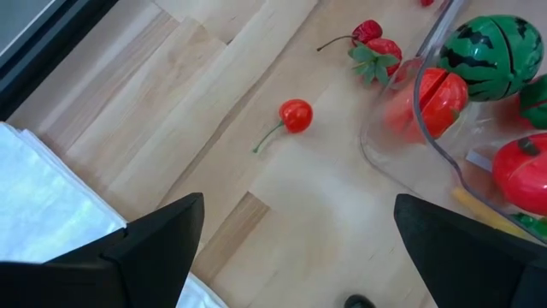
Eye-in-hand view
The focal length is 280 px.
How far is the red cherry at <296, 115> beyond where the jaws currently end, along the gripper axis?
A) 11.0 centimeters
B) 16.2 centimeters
A

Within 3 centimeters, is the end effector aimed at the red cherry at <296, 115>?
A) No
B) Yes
B

